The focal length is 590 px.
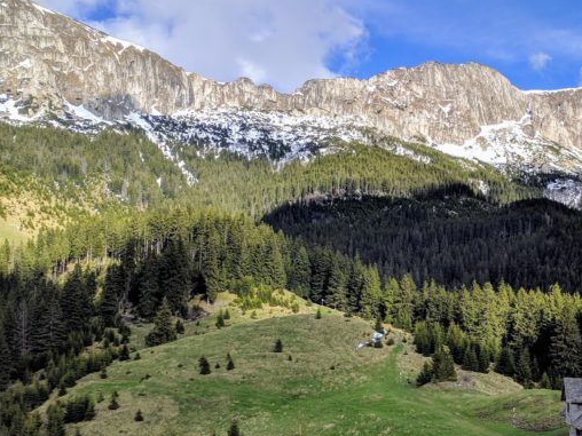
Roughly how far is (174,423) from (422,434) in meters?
31.3

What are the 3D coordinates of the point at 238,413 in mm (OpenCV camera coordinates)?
(-6355, 25442, 73720)

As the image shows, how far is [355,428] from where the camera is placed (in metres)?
61.5

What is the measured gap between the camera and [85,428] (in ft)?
240

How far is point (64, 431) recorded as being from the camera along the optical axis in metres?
72.9

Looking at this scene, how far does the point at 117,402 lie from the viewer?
77089mm

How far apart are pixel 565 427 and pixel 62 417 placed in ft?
201

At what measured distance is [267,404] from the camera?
7581 centimetres

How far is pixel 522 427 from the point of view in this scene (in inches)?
2543

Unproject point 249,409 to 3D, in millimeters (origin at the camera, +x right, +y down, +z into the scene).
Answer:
(-5131, 25229, 74718)

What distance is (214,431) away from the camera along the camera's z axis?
68.4 m

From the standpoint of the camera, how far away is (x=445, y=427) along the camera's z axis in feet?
188

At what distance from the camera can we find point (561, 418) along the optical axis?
209 ft

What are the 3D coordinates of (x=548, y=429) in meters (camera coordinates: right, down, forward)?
(29.95, 25.03, 62.79)
